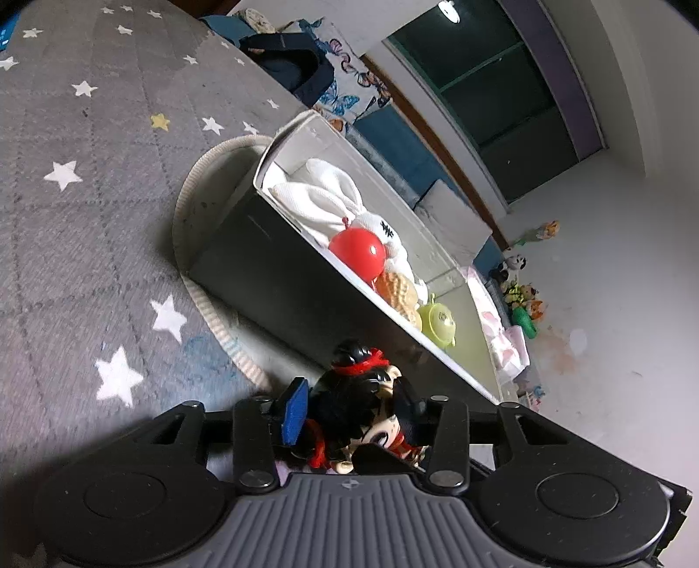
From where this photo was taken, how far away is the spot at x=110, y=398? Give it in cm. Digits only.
10.3
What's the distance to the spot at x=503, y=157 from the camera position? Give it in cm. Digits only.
256.7
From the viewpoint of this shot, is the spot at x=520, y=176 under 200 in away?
Yes
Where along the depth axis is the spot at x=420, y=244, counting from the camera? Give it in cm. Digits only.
36.2
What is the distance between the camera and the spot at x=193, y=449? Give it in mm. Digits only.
67
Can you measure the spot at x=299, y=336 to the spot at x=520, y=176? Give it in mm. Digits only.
3293
